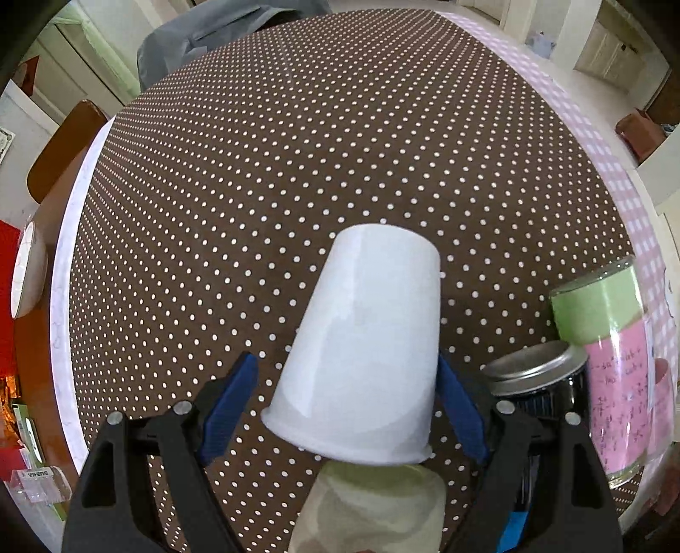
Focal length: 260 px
* **camera-to-white cup seen at (355, 390) distance:** 8.4 cm
* **the white cup seen at (355, 390)_width:** 5.8 cm
